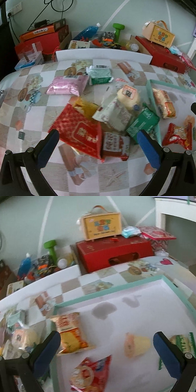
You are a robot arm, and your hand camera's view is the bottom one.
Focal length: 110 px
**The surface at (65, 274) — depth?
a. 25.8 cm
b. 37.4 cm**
b

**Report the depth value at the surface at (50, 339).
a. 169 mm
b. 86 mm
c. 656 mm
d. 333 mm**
b

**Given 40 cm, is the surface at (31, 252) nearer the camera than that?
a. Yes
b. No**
b

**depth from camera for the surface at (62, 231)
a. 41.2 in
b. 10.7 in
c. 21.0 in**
c

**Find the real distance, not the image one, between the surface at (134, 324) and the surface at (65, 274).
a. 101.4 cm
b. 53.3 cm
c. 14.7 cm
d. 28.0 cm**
d

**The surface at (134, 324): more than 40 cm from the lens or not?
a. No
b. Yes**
a

